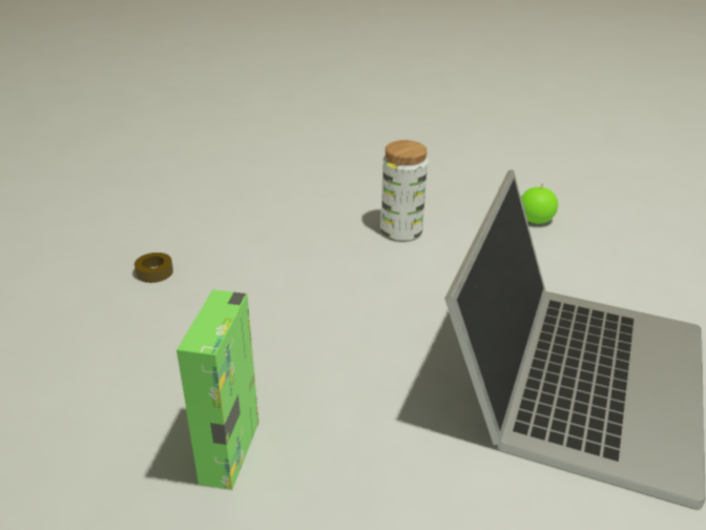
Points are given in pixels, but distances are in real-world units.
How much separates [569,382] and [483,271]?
187 millimetres

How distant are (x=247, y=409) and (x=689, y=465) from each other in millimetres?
465

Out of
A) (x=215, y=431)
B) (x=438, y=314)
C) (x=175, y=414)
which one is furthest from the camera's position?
(x=438, y=314)

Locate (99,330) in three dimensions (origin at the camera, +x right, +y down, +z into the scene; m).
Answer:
(-0.336, 0.087, 0.925)

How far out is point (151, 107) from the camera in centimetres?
160.4

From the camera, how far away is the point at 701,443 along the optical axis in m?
0.757

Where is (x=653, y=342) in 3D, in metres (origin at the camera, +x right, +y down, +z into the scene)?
(0.385, 0.099, 0.899)

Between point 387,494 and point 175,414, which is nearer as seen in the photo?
point 387,494

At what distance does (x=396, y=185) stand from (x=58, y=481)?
24.13 inches

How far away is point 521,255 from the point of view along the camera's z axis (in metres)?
0.904

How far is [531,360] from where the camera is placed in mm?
867

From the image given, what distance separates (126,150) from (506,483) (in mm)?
1023

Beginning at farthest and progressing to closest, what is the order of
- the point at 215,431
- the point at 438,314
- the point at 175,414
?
the point at 438,314
the point at 175,414
the point at 215,431

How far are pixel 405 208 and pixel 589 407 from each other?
0.424m

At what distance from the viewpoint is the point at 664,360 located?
870 millimetres

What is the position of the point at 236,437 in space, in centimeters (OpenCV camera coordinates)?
(-11.8, 17.5, 70.8)

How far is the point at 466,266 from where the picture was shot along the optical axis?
725mm

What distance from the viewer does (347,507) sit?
69.7 cm

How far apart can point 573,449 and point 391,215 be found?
18.84 inches

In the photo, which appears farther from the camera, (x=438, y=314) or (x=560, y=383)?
(x=438, y=314)

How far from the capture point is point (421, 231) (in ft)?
3.712

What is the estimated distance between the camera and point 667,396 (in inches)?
32.11
